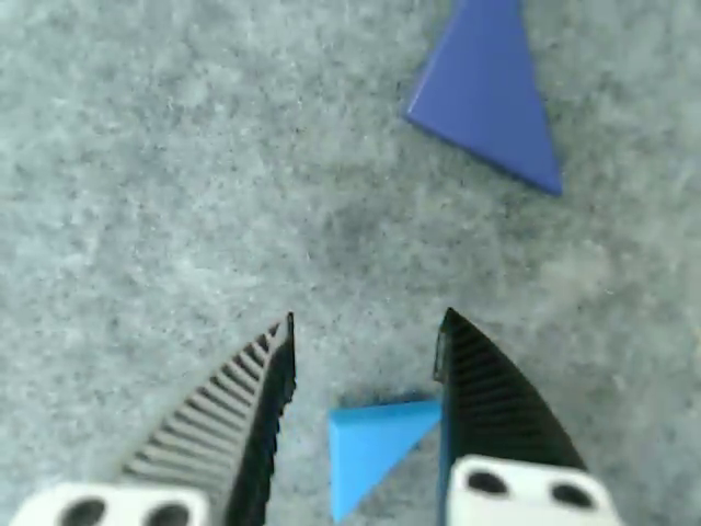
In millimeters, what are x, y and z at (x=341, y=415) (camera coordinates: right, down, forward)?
(-3, 45, 147)

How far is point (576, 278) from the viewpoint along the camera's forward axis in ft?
0.480

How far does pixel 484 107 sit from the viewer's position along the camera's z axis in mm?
126

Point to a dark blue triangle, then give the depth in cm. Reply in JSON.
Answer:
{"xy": [486, 92], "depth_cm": 12.6}

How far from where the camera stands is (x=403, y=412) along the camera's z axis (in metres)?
0.147

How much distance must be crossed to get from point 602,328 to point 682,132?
6.0 centimetres

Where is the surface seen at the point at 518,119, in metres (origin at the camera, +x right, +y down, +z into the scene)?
(0.043, -0.037, 0.127)

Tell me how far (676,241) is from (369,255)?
0.090 m

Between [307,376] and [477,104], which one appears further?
[307,376]

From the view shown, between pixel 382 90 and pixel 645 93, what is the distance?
0.238 ft

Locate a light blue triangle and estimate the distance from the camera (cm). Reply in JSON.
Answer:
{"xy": [372, 444], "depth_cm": 14.5}

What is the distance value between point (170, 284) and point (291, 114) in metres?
0.059

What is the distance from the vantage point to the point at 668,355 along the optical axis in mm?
152

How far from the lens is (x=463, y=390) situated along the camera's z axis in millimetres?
102

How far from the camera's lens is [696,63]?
5.32 inches

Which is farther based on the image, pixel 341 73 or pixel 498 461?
pixel 341 73

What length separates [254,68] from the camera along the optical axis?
5.19 inches

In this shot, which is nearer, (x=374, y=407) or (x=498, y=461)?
(x=498, y=461)

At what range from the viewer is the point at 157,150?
134mm
